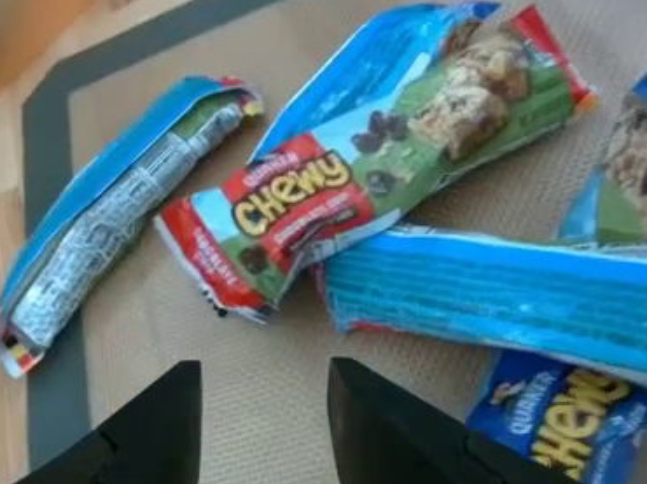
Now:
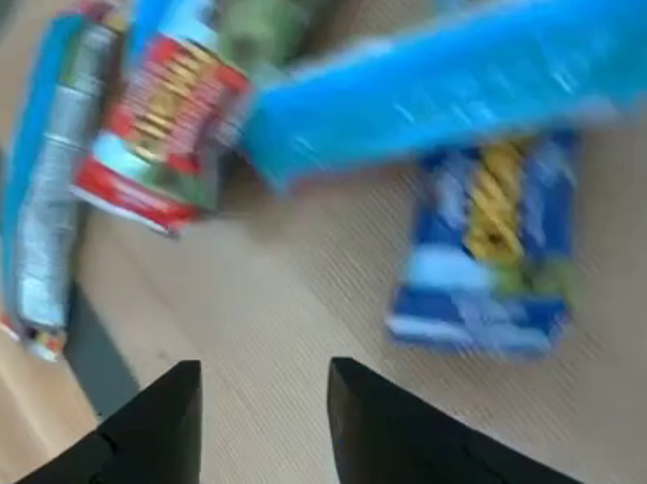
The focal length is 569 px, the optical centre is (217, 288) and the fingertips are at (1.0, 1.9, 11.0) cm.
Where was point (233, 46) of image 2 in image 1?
[370, 174]
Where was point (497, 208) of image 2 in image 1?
[569, 435]
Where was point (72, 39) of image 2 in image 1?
[205, 101]
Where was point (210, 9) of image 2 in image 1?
[366, 137]
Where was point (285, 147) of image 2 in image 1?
[363, 286]
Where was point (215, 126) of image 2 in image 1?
[321, 233]
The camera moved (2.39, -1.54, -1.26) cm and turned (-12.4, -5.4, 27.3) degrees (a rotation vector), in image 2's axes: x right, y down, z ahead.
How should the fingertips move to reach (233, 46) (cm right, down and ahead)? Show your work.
In image 1: (370, 174)
Lens distortion: small
Corrected for the turn = (370, 174) rotated by (12.4, 5.4, -27.3) degrees = (334, -42)
Parallax in x = 334 - 233 = 101 px
Pixels from centre = 334 - 217 = 117 px
Depth = (focal length * move right - pixels from centre * move ahead) / parallax = (569 * 2.39 - 117 * (-1.26)) / 101 = (1359.91 - (-147.42)) / 101 = 1507.33 / 101 = 14.9 cm
Right of the camera = (x - centre x) * depth / focal length = (233 - 217) * 14.9 / 569 = 0.4 cm
Down from the camera = (y - centre y) * depth / focal length = (46 - 288) * 14.9 / 569 = -6.3 cm
From the fingertips = (right, down, depth) - fingertips = (0.4, -6.3, 14.9) - (1.0, 1.9, 11.0) = (-0.6, -8.2, 3.9) cm
Is that point where the fingertips would close? no
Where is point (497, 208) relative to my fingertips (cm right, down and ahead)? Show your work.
In image 1: (569, 435)
Lens distortion: small
Corrected for the turn = (569, 435) rotated by (12.4, 5.4, -27.3) degrees = (648, 118)
Parallax in x = 648 - 497 = 151 px
Pixels from centre = 648 - 217 = 431 px
Depth = (focal length * move right - pixels from centre * move ahead) / parallax = (569 * 2.39 - 431 * (-1.26)) / 151 = (1359.91 - (-543.06)) / 151 = 1902.97 / 151 = 12.6 cm
Right of the camera = (x - centre x) * depth / focal length = (497 - 217) * 12.6 / 569 = 6.2 cm
Down from the camera = (y - centre y) * depth / focal length = (208 - 288) * 12.6 / 569 = -1.8 cm
From the fingertips = (right, down, depth) - fingertips = (6.2, -1.8, 12.6) - (1.0, 1.9, 11.0) = (5.2, -3.7, 1.6) cm
Is that point where the fingertips would close? no
